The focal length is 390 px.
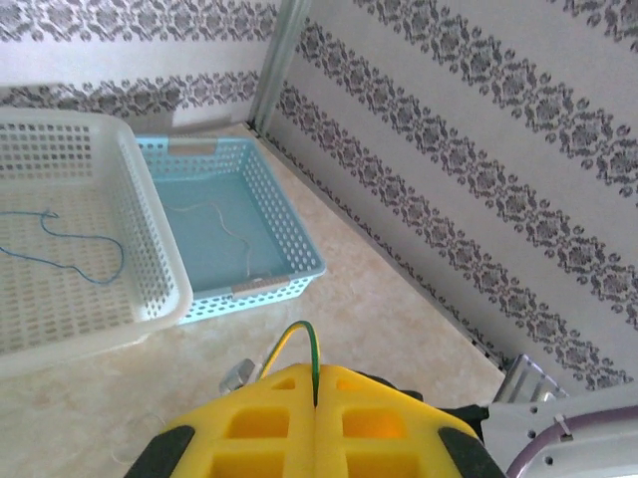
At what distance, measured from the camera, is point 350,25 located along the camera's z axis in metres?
0.691

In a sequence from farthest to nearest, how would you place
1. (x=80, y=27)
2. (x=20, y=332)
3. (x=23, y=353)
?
(x=80, y=27) → (x=20, y=332) → (x=23, y=353)

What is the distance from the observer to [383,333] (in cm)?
61.3

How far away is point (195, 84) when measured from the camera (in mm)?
727

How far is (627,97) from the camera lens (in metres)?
0.484

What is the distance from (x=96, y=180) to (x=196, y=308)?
0.889ft

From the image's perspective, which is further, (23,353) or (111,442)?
(111,442)

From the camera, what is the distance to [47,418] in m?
0.384

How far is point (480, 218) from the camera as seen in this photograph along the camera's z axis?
2.169 feet

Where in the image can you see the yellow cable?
[278, 347]

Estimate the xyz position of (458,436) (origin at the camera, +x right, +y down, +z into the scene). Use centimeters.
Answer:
(2.3, 3.1, 6.1)

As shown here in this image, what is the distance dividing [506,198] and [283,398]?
0.641m

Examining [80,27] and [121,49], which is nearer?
[80,27]

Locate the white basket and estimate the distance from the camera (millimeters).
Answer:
[150,214], 472 millimeters

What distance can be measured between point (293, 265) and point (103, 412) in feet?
1.014

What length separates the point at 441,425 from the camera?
0.210ft

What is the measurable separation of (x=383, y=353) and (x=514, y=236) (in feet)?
0.945

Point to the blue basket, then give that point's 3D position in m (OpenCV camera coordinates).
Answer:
[285, 214], at (-0.041, -0.043, 0.609)

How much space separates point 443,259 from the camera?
28.97 inches

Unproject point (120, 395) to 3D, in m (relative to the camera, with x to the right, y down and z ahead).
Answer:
(-0.208, 0.166, 0.421)
